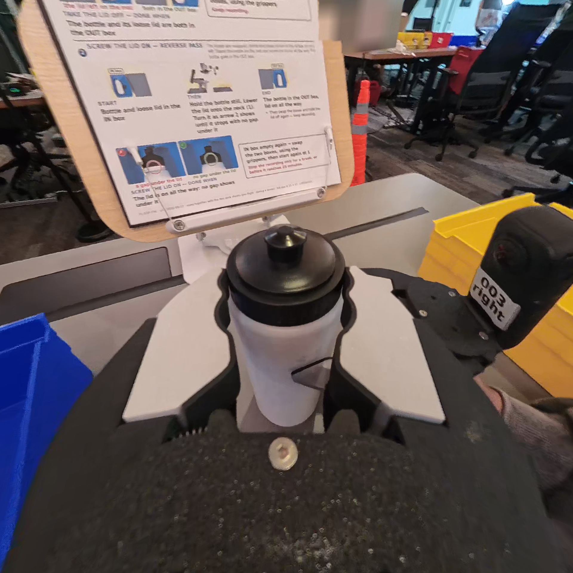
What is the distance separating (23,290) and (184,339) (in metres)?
0.497

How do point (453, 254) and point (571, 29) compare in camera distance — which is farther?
point (571, 29)

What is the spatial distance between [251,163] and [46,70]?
0.203 meters

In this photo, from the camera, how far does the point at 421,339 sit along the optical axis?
81mm

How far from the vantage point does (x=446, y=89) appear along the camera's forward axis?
7.222 ft

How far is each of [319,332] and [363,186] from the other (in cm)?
61.0

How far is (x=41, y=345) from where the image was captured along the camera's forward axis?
0.213 meters

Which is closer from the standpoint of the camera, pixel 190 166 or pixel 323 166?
pixel 190 166

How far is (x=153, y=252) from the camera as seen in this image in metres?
0.453

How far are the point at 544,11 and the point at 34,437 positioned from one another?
3.282 metres

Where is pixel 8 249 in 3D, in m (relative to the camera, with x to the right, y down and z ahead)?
(-1.758, -0.231, 1.520)

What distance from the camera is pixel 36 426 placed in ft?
0.575

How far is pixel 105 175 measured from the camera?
0.258 meters

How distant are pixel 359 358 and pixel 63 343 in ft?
1.029

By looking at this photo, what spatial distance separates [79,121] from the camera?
0.242 meters

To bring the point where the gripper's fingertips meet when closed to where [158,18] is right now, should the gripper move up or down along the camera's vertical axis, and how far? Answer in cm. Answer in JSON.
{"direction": "up", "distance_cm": 26.3}

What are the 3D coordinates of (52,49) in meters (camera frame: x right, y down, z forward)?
(-0.217, -0.220, 0.223)

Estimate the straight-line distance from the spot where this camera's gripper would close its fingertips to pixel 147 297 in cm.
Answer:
32.2

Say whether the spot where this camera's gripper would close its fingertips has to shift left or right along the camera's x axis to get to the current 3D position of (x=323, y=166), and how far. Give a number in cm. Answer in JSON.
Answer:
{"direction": "right", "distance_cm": 5.3}

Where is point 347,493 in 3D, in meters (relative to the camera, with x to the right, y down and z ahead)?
(0.011, 0.038, 0.044)

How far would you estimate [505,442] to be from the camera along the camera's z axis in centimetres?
5.4

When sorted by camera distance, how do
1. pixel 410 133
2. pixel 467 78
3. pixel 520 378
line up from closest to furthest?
pixel 520 378 → pixel 467 78 → pixel 410 133

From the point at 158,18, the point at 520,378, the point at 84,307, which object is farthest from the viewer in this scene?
the point at 84,307

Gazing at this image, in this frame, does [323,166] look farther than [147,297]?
No

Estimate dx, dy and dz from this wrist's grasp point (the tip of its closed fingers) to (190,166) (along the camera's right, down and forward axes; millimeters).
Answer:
(-112, -132, 140)

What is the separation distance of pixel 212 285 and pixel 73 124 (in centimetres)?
27.5

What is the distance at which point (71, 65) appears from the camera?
230 mm
